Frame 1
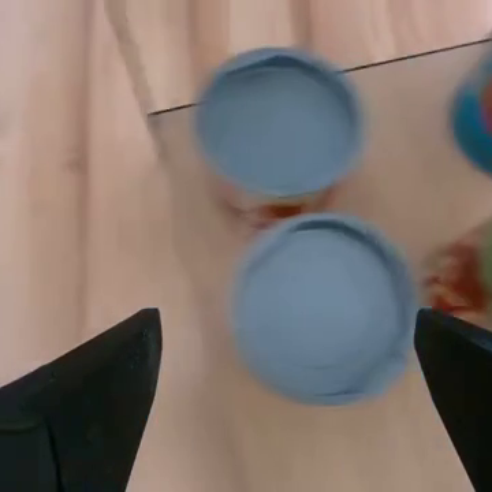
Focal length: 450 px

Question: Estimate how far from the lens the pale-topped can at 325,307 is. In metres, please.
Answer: 0.151 metres

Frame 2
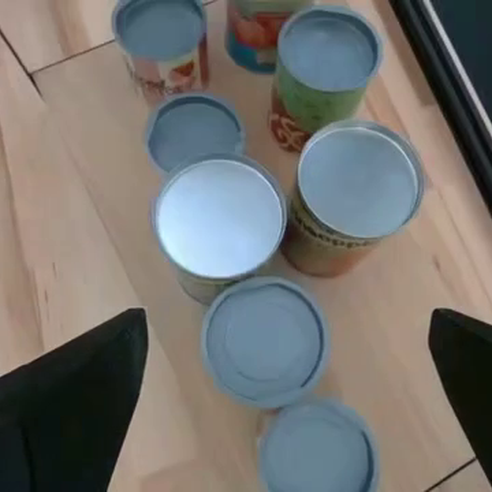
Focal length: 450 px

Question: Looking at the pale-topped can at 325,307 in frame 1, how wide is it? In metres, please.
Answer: 0.064 metres

